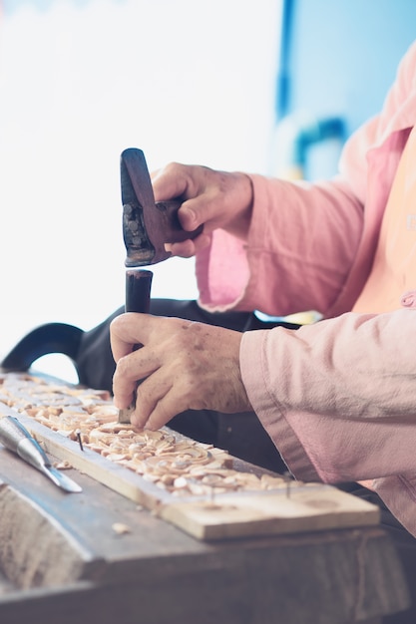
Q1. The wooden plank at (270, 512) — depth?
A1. Roughly 37.8 in

